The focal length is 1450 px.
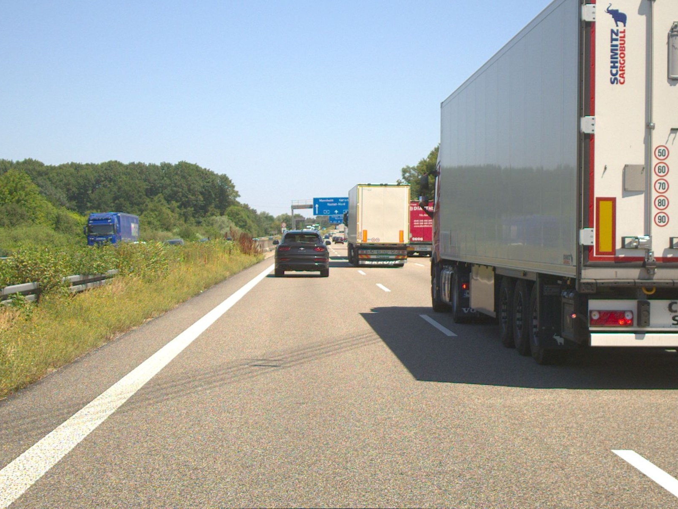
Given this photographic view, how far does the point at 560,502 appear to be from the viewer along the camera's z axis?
8.44m

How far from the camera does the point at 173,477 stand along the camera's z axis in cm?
922

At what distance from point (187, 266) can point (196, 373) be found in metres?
25.2

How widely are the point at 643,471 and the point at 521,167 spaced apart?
928 cm

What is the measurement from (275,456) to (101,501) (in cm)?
204

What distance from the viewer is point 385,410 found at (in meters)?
12.9

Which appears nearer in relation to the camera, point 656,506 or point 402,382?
point 656,506

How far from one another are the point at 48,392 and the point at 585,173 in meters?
5.69

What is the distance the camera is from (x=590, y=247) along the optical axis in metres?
14.0

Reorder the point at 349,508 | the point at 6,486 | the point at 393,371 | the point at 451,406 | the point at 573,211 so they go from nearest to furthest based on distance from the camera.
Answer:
the point at 349,508, the point at 6,486, the point at 451,406, the point at 573,211, the point at 393,371

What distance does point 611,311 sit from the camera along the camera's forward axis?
43.5 feet

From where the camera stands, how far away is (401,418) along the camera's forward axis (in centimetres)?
1234

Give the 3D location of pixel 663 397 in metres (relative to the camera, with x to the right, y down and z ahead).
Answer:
(3.10, 1.36, 13.93)

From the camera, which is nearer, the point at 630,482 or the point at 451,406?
the point at 630,482

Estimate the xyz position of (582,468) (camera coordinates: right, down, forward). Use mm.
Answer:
(1611, 1411, 9653)

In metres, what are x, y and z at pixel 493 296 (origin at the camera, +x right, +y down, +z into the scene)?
(2.48, 0.68, 23.41)

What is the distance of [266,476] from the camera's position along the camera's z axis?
30.5ft

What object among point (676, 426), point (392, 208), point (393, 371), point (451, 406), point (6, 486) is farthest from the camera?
point (392, 208)

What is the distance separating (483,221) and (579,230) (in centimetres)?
950

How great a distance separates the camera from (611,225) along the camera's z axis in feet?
42.8

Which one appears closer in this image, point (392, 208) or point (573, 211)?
point (573, 211)

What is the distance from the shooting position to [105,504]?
8347mm

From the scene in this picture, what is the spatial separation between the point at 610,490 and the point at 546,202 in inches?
323
